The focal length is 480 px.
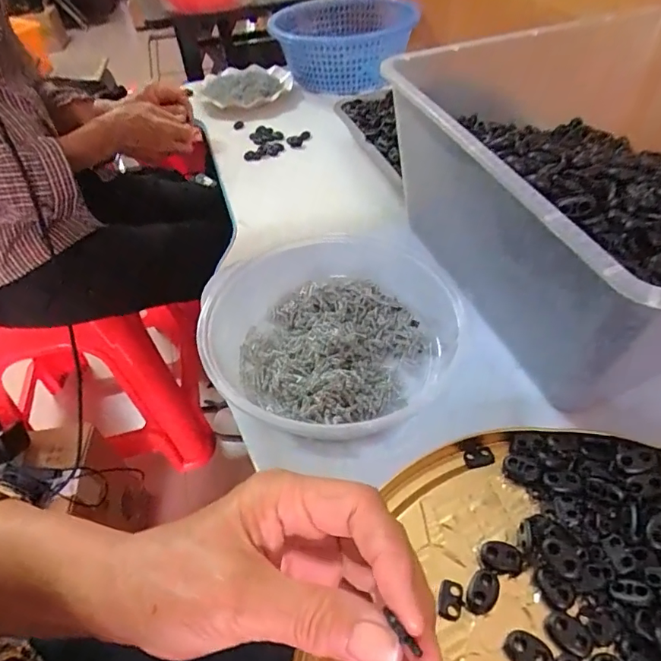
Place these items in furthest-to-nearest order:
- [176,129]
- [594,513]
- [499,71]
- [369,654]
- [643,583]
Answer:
[176,129], [499,71], [594,513], [643,583], [369,654]

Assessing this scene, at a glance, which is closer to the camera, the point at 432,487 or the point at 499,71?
the point at 432,487

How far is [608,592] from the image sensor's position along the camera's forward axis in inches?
9.91

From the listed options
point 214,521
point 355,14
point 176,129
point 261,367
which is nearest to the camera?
point 214,521

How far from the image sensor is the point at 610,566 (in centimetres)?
25.8

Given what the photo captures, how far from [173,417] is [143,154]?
0.543 m

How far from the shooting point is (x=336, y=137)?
2.470 feet

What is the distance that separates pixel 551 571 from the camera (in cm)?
25.8

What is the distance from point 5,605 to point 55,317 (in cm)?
62.3

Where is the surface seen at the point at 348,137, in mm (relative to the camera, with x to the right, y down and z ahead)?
(27, -294, 731)

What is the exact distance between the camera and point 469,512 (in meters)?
0.291

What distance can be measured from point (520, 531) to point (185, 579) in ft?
0.623

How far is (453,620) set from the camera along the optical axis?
0.255m

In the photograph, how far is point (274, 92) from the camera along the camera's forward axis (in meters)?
0.892

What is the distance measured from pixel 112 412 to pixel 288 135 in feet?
2.861

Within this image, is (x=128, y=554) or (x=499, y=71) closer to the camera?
(x=128, y=554)

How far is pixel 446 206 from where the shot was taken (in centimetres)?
37.1

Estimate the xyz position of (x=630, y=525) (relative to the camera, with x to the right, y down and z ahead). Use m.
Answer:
(0.164, 0.106, 0.262)

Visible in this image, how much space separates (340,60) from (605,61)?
1.595ft

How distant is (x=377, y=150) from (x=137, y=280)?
1.443 feet

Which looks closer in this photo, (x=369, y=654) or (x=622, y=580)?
(x=369, y=654)

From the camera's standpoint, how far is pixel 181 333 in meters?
1.215

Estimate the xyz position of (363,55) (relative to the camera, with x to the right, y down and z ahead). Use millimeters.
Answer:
(61, -511, 891)
